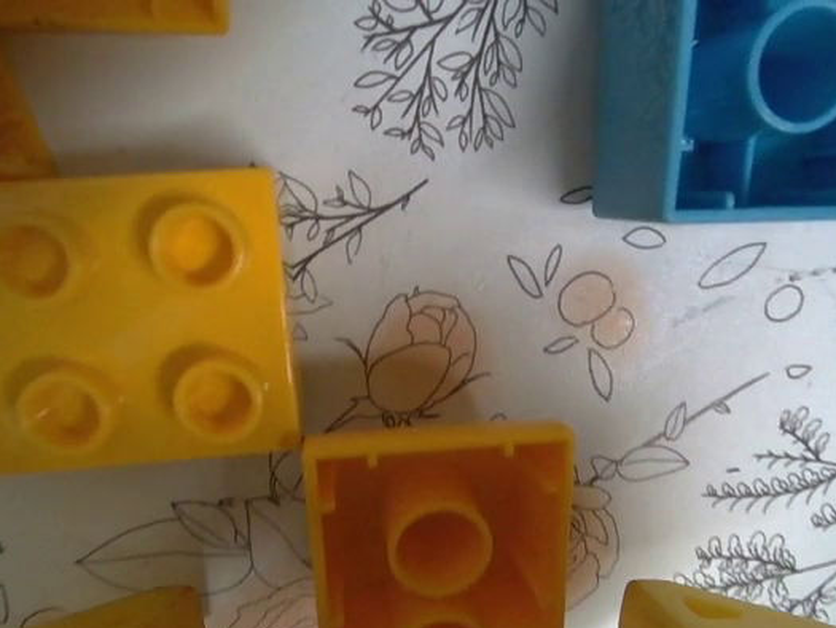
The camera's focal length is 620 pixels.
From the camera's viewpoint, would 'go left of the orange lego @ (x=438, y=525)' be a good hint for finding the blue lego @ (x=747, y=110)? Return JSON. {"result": "no"}
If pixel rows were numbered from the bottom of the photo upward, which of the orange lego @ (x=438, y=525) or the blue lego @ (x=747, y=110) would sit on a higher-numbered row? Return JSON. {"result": "the blue lego"}
